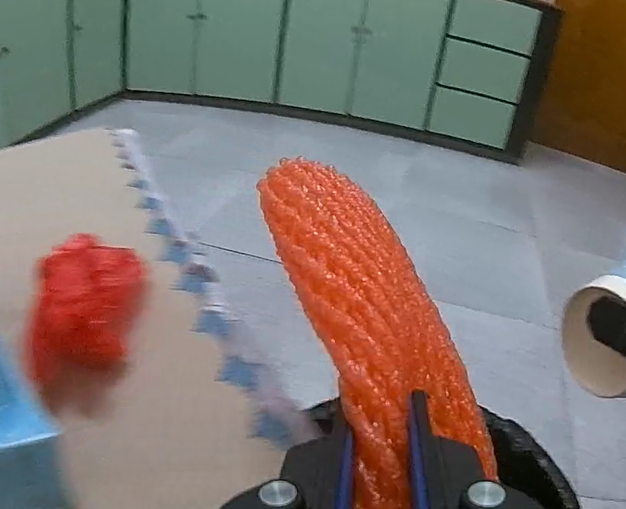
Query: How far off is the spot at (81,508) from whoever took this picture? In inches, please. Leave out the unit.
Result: 5.9
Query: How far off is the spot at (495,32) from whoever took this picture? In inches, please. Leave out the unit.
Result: 67.3
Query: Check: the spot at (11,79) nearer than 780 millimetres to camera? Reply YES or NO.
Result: NO
